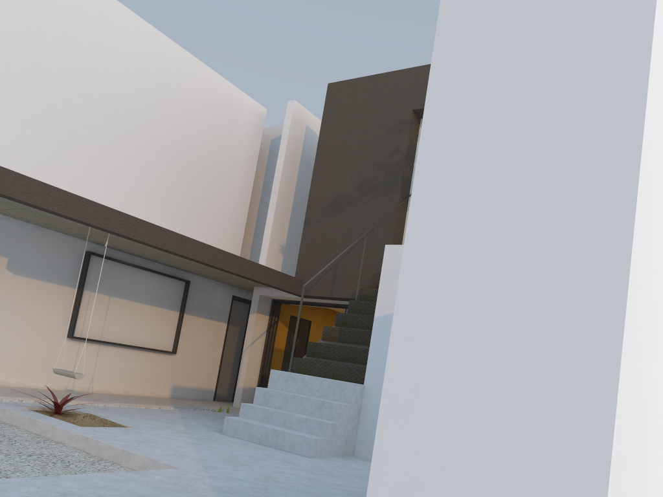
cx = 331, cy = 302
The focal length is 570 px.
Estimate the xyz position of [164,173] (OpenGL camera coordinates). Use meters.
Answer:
(-2.75, 2.14, -9.43)

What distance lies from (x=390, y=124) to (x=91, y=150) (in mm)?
4535

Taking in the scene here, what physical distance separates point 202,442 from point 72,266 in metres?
4.40

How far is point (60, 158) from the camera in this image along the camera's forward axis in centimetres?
797

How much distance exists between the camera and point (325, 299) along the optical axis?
9507mm

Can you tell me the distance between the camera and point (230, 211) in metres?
10.7

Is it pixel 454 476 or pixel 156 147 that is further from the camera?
pixel 156 147

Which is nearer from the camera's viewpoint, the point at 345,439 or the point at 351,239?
the point at 345,439

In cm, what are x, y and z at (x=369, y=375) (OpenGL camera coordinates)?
(39, -76, -595)

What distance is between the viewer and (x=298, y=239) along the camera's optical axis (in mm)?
11125

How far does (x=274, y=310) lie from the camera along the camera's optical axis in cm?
1062

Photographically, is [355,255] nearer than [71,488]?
No

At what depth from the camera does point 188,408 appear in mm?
8748

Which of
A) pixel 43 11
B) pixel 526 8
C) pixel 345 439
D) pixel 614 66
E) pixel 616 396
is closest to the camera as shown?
pixel 616 396

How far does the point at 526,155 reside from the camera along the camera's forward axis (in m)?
1.23

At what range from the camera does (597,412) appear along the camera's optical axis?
1061 millimetres

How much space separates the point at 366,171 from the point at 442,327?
26.8ft

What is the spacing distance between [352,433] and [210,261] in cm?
329

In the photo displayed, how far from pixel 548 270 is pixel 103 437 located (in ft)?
14.0

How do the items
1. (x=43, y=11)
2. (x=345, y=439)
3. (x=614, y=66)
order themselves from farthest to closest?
1. (x=43, y=11)
2. (x=345, y=439)
3. (x=614, y=66)

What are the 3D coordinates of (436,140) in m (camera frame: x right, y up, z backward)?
(0.25, 0.39, -1.36)

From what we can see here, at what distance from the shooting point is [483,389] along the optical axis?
1.19 m

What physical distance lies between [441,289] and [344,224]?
26.2 feet
